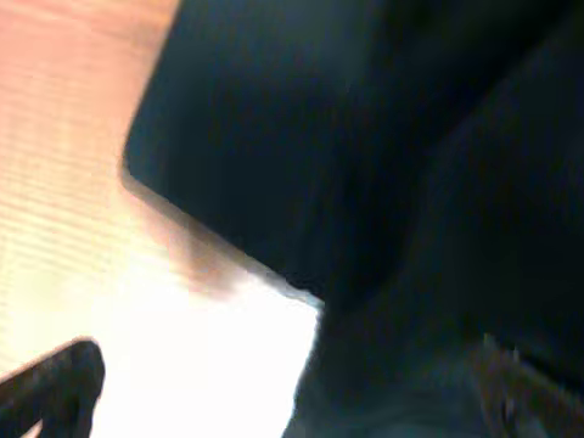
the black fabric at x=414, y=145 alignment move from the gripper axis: Right: 3.9 cm and up: 3.9 cm
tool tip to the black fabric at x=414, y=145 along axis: 4.8 cm
